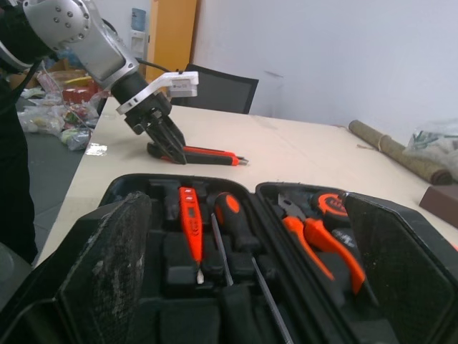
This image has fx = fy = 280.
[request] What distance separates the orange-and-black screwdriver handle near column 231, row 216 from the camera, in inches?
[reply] 10.1
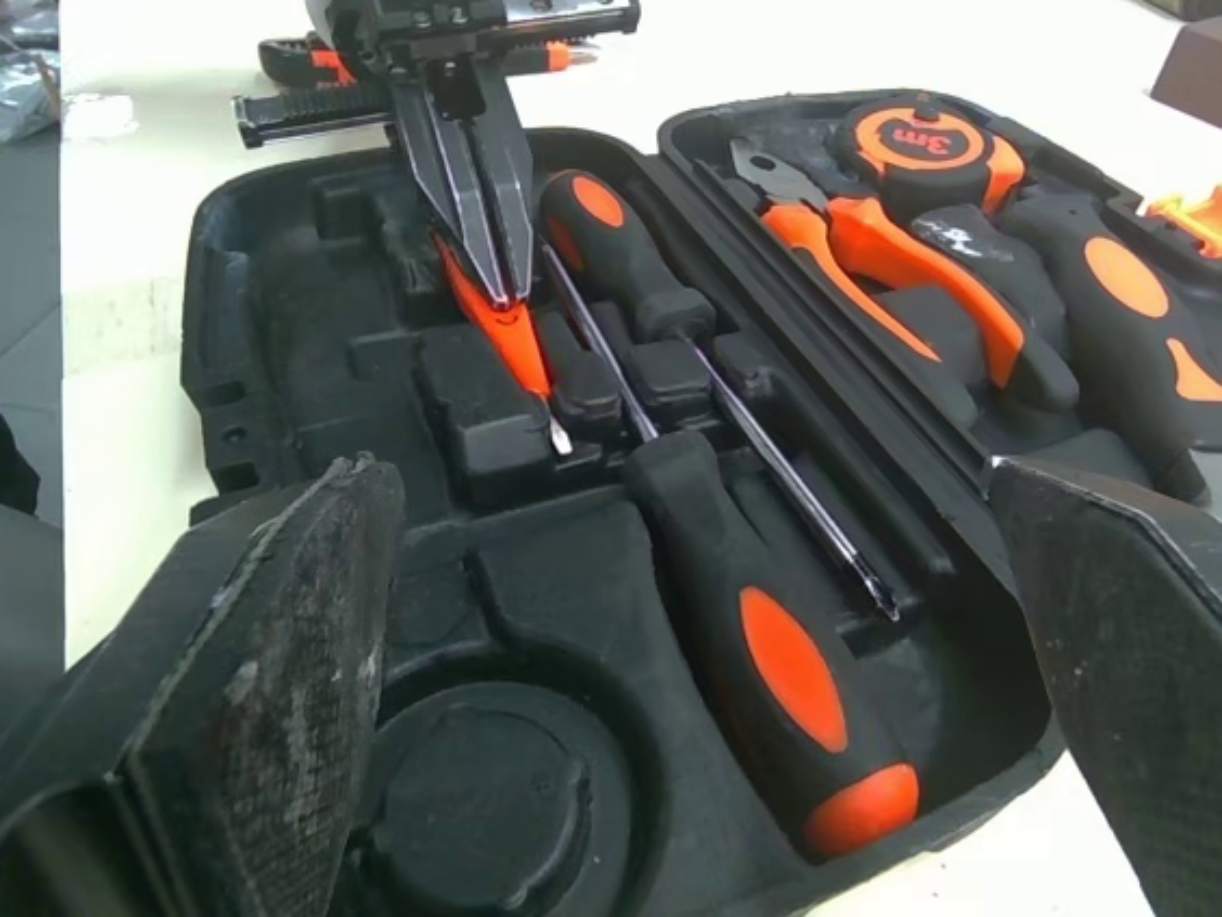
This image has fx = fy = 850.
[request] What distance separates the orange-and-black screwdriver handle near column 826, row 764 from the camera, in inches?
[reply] 5.4
